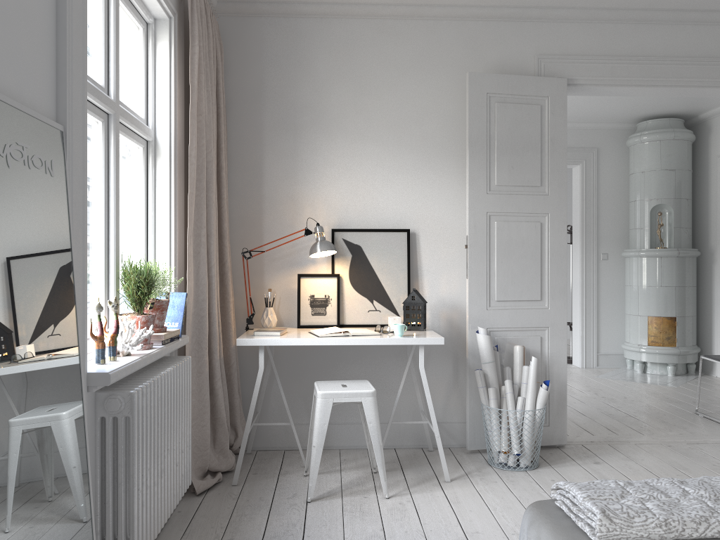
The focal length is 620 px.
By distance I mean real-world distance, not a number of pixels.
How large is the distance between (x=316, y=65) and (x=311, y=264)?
1.26 metres

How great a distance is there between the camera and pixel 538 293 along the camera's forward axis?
392 cm

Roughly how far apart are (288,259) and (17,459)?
2608 mm

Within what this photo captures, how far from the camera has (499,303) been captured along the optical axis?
153 inches

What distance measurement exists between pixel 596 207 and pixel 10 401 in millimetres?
6765

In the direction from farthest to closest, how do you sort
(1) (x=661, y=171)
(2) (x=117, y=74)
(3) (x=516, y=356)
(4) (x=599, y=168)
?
(4) (x=599, y=168) → (1) (x=661, y=171) → (3) (x=516, y=356) → (2) (x=117, y=74)

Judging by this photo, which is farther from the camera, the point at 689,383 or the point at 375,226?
the point at 689,383

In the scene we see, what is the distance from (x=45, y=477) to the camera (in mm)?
1515

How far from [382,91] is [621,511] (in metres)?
3.08

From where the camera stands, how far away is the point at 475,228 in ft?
12.6

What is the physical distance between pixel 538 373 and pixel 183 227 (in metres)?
2.32

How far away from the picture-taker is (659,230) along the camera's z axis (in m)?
6.58

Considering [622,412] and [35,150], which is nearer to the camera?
[35,150]

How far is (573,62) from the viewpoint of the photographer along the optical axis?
4.00m

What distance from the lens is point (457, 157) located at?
398 centimetres

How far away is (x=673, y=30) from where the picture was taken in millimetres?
4048

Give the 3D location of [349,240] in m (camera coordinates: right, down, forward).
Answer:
(-0.06, -0.17, 3.90)

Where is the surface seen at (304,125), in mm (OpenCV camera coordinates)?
(-353, -899, 3938)

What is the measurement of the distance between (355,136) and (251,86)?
2.38 ft

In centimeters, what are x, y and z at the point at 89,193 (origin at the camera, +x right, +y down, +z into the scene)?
(-101, -28, 233)

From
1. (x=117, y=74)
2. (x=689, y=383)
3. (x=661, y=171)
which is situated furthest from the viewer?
(x=661, y=171)

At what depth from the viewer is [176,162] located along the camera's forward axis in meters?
3.05

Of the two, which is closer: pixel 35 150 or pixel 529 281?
pixel 35 150
